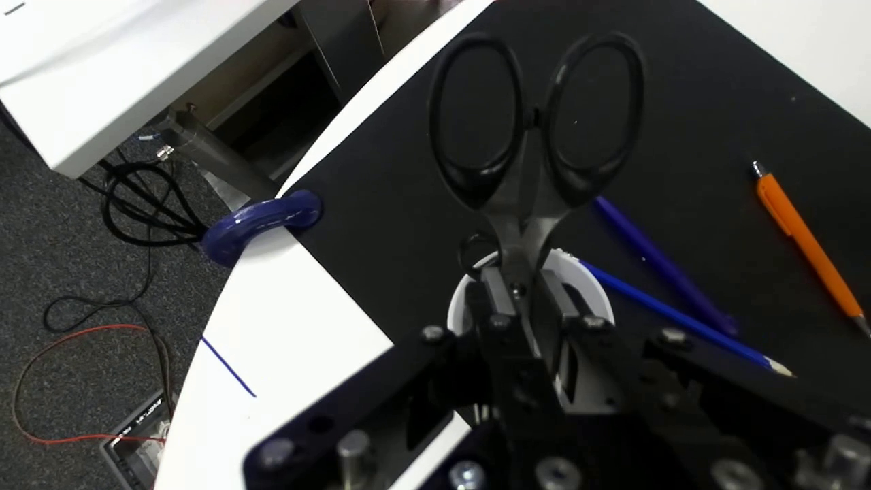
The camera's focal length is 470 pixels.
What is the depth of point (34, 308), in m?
1.15
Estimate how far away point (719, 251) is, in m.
0.34
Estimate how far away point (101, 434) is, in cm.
107.5
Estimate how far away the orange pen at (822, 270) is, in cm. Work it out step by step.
Actual size ≈ 13.8 cm
Edge pixels: (752, 165), (865, 333)
Size in pixels = √((865 − 752)² + (333 − 165)²) = 202 px
Depth = focal length × actual size / size in pixels = 470 × 13.8 / 202 = 32.1 cm
